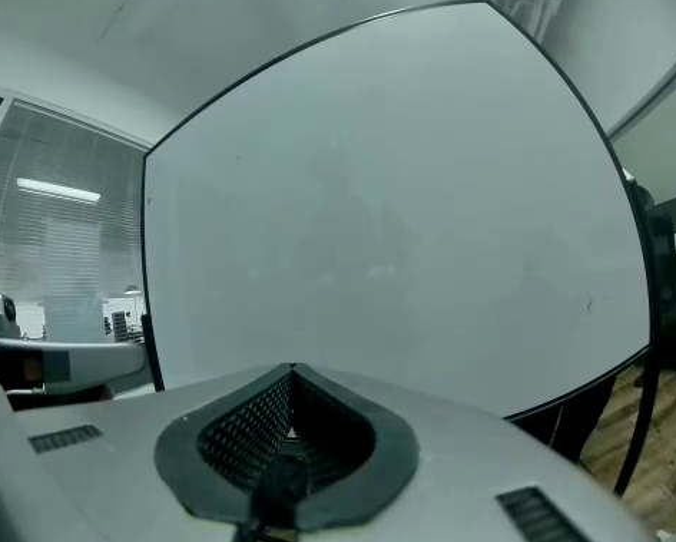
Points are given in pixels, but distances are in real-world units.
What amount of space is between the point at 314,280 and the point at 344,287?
5.0 centimetres

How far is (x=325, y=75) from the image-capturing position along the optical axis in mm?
349

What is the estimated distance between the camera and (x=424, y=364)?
0.303 m

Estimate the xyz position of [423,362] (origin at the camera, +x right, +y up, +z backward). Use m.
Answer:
(0.127, -0.131, -0.304)

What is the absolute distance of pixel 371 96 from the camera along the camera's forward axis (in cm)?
32.9

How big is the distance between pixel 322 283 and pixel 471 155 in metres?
0.307

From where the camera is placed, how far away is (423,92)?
12.16 inches

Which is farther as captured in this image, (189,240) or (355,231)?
(189,240)

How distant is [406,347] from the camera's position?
0.310m

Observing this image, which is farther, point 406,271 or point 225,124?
point 225,124

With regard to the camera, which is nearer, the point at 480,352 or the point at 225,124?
the point at 480,352

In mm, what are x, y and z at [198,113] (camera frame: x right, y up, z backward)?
(-359, 430, -424)

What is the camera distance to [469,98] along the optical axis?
29.1 cm

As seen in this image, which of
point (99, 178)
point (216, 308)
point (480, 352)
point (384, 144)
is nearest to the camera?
point (480, 352)

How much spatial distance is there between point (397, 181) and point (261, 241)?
0.250 metres

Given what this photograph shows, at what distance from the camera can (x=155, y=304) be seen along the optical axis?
43.7 centimetres

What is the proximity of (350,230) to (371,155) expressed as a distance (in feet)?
0.421

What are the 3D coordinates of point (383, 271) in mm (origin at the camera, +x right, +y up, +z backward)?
(66, -1, -322)

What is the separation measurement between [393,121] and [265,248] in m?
0.311

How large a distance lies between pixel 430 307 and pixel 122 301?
1.380m

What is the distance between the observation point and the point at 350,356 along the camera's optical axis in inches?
12.88

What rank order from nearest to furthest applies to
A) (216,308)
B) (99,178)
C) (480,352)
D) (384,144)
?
(480,352) < (384,144) < (216,308) < (99,178)

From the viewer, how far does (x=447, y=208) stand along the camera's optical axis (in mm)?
303
